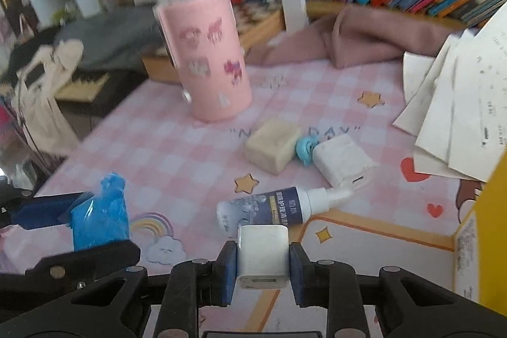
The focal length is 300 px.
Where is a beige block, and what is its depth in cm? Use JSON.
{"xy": [273, 145], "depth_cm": 30.0}
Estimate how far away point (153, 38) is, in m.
0.499
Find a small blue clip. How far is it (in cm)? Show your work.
Pixel: (305, 149)
Endpoints: (301, 161), (310, 135)
Apparent span = √((310 - 301)² + (161 - 135)²) = 28 px
True span ≈ 2.9 cm
Depth = focal length × true span / apparent span = 300 × 2.9 / 28 = 31.1 cm
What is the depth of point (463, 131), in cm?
29.4
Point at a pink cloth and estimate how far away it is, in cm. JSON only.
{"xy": [352, 38], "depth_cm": 42.9}
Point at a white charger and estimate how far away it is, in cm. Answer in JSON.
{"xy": [344, 161], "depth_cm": 27.4}
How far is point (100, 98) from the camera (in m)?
0.481
